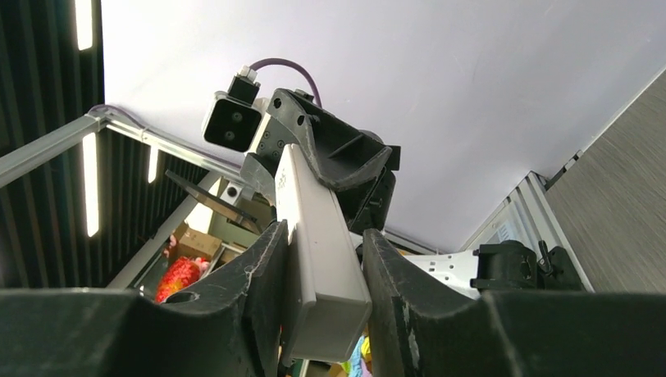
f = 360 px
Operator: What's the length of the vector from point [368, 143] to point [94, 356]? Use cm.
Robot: approx. 23 cm
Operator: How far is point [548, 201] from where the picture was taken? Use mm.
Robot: approx. 640 mm
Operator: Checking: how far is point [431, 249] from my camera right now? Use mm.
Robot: approx. 912 mm
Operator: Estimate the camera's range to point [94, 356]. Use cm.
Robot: approx. 3 cm
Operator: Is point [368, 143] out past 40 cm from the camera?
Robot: nope
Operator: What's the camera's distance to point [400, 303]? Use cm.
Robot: approx. 7 cm
